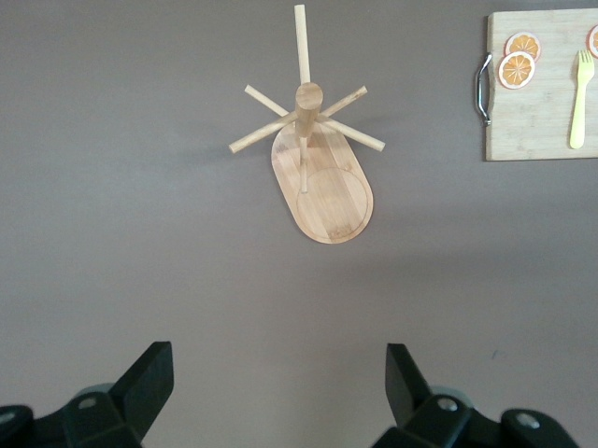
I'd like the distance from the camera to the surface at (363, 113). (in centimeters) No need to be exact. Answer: 61 cm
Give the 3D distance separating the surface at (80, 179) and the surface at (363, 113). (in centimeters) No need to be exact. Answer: 49 cm
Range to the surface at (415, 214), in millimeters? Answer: 627 mm
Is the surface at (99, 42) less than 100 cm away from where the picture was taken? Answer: yes
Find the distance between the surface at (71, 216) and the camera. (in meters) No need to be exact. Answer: 0.61 m
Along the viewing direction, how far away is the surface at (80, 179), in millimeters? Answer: 603 mm
